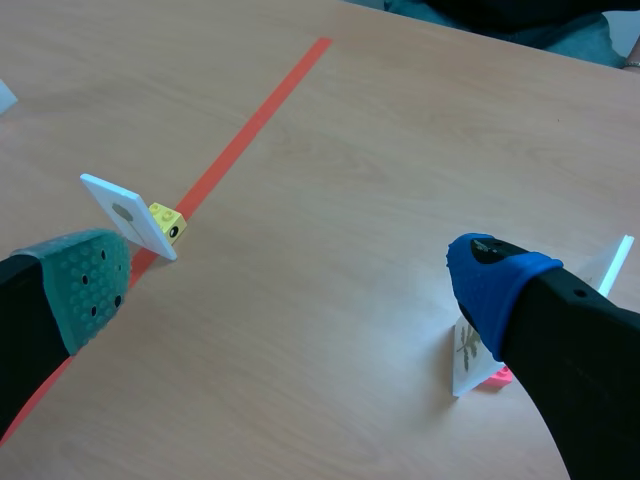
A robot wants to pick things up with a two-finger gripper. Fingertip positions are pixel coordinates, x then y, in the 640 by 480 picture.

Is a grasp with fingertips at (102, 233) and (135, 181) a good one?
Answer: Yes

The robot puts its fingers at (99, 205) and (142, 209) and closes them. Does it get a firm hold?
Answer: No

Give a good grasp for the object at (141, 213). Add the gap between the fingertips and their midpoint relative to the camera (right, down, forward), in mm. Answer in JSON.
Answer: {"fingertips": [[86, 203], [165, 216]], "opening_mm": 70, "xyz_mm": [-162, -23, 314]}

